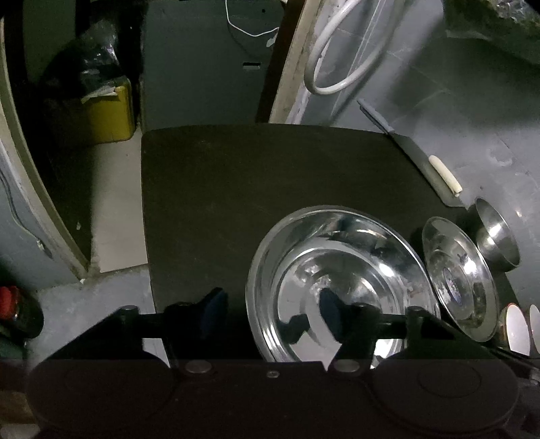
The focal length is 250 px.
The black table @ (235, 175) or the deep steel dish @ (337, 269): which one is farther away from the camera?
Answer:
The black table
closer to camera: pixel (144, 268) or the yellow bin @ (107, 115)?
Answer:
Pixel (144, 268)
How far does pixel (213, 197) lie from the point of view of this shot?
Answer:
236 mm
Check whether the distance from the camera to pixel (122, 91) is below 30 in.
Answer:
No
